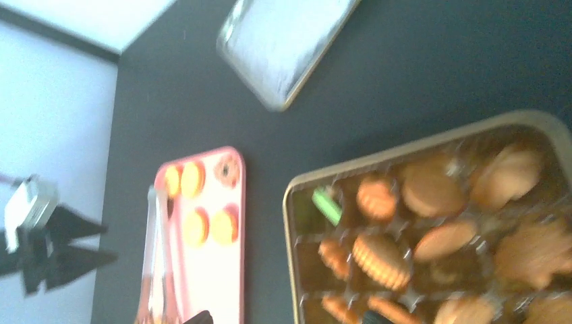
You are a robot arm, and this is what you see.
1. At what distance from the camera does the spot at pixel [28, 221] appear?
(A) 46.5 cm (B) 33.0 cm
(B) 33.0 cm
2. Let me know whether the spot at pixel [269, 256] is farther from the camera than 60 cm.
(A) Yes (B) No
(B) No
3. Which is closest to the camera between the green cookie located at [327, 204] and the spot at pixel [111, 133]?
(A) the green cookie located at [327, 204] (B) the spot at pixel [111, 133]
(A) the green cookie located at [327, 204]
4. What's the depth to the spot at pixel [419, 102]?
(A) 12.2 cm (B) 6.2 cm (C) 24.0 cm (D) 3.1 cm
(C) 24.0 cm
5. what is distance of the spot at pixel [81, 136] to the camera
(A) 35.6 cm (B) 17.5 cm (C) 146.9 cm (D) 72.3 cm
(D) 72.3 cm
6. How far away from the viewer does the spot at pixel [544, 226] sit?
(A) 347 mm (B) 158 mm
(B) 158 mm
